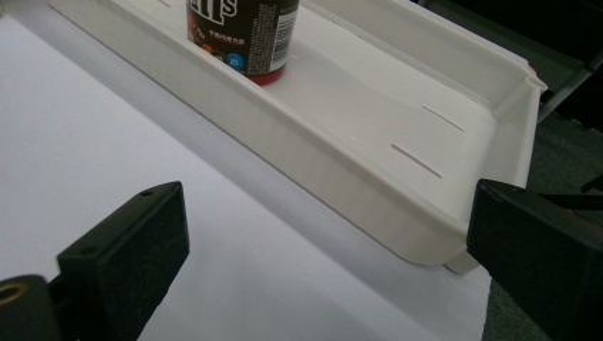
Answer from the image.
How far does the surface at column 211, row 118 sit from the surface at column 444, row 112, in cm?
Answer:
About 17.5 cm.
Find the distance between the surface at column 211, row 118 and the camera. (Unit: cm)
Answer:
About 16.7 cm.
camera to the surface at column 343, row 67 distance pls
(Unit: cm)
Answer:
About 24.4 cm.
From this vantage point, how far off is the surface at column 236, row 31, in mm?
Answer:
About 166 mm.
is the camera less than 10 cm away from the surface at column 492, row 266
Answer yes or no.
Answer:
Yes.
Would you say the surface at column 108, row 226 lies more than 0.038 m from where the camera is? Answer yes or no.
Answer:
Yes.
